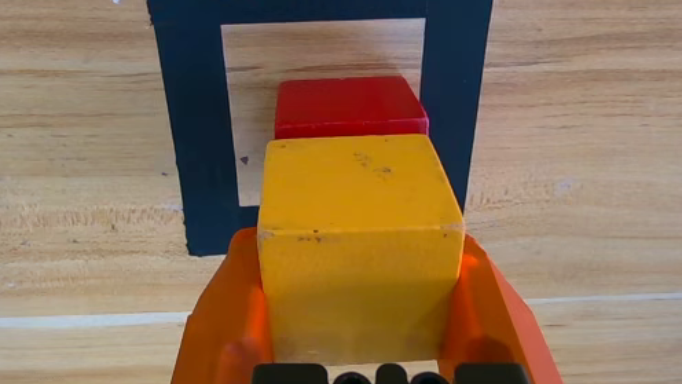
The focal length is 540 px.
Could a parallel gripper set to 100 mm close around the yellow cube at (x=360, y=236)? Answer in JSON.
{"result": true}
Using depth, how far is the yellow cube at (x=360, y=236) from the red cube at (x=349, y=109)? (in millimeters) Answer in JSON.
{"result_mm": 50}
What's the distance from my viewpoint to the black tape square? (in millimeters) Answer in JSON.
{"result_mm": 172}
